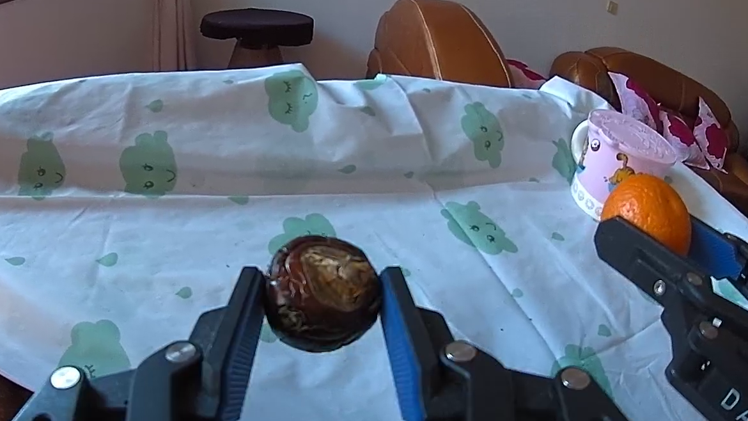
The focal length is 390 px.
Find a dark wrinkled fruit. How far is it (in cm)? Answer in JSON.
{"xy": [323, 293], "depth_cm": 10.5}
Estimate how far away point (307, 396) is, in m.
0.152
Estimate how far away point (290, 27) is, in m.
1.802
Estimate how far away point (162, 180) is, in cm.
26.7
